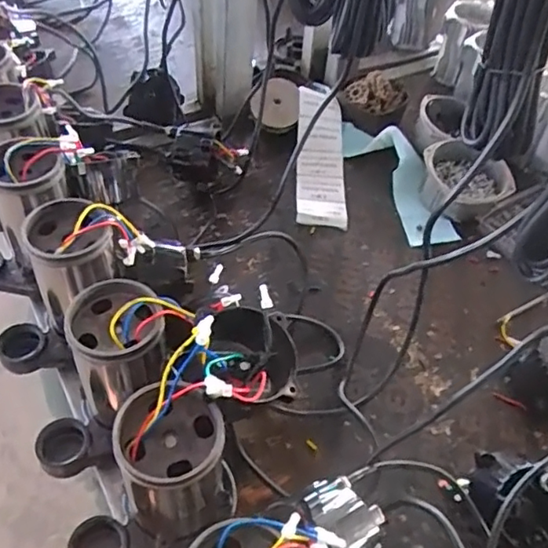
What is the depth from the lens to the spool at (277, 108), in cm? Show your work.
Edge pixels: (275, 77), (275, 133)
Actual size across the view ≈ 10.0 cm
Size in pixels = 133 − 77 = 56 px
Focal length ≈ 570 px
Distance from the camera = focal length × actual size / size in pixels = 570 × 10.0 / 56 = 101.8 cm
